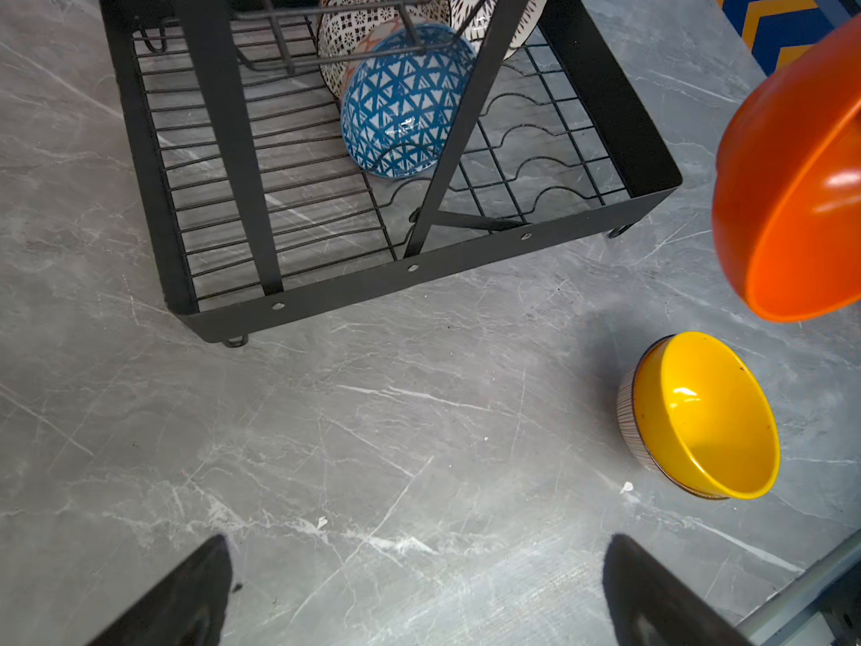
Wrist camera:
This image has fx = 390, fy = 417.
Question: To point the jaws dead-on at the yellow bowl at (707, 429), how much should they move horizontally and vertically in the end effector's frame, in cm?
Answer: right: 22.8, down: 11.2

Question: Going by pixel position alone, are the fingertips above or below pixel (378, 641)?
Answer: above

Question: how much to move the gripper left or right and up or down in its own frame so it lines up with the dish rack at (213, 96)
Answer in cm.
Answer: left: 6.3, up: 9.6

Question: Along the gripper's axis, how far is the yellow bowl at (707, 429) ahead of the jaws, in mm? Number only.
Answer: 182

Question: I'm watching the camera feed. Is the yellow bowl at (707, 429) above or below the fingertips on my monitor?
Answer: above

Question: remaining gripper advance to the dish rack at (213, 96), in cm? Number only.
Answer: 7.1

